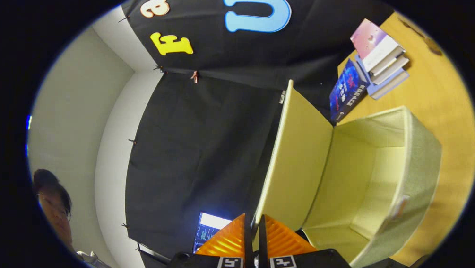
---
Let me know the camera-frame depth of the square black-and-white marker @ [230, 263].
5.3 cm

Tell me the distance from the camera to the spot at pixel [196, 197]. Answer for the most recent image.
98.4 cm

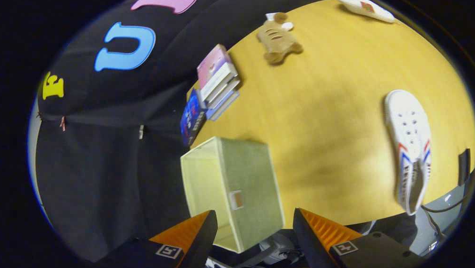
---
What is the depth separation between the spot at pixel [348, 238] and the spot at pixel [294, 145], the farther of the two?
29.2 cm

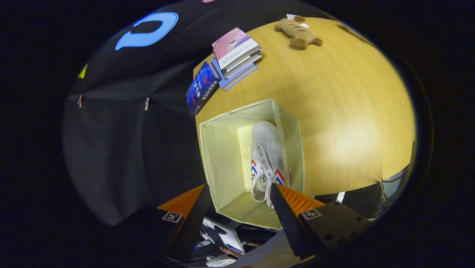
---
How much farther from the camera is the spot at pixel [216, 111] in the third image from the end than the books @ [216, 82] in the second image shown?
71.4 cm

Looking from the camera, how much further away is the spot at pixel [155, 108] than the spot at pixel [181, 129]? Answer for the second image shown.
24.9 cm

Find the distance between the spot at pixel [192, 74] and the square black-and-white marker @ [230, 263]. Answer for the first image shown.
151.4 cm

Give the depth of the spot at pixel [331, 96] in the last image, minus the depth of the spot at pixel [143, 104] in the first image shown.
-114.2 cm

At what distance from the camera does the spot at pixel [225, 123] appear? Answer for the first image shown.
111.4 cm

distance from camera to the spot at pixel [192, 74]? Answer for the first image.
132.1 cm

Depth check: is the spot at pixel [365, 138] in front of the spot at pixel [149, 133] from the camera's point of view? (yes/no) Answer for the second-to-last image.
yes

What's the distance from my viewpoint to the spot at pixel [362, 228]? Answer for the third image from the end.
20.4 cm

